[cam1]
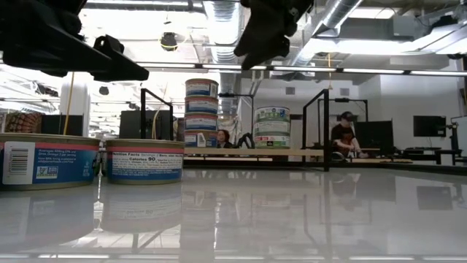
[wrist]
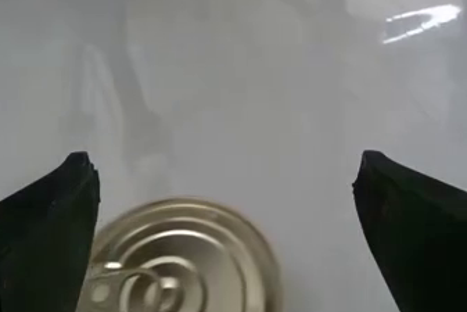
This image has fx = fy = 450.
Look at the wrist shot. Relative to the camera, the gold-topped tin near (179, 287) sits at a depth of 6.7 inches.
